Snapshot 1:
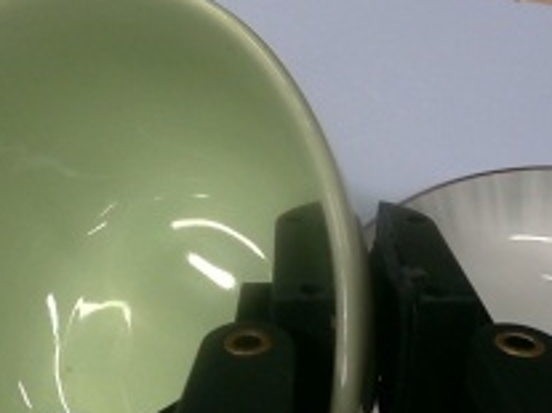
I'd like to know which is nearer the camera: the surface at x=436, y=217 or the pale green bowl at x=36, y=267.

pale green bowl at x=36, y=267

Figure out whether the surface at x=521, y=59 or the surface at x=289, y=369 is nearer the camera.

surface at x=289, y=369

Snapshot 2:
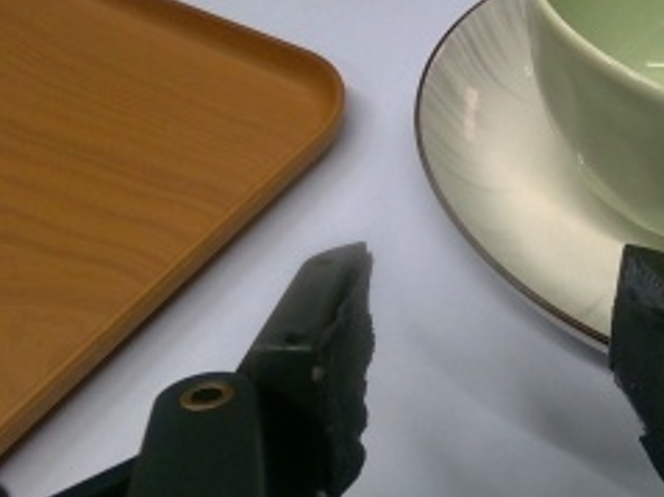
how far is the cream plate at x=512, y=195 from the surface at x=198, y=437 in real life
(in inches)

5.5

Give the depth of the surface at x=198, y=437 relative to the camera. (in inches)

2.5

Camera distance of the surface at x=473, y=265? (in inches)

7.0

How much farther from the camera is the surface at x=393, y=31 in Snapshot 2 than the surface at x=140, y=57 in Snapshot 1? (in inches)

4.4

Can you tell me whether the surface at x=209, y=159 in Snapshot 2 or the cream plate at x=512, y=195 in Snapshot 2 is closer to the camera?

cream plate at x=512, y=195 in Snapshot 2

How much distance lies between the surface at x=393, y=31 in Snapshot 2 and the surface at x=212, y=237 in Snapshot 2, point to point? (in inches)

5.1

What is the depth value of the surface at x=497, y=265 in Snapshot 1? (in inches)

8.2

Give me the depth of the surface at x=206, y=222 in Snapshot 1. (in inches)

6.9

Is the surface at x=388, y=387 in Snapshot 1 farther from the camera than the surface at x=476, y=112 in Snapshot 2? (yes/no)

no

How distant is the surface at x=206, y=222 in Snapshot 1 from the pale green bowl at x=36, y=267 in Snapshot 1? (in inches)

2.2

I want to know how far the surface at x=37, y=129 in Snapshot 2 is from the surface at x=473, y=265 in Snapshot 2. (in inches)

6.9

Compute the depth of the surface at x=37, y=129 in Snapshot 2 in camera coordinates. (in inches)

9.8

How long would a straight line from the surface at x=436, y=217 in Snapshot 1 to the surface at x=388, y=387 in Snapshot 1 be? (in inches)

5.5

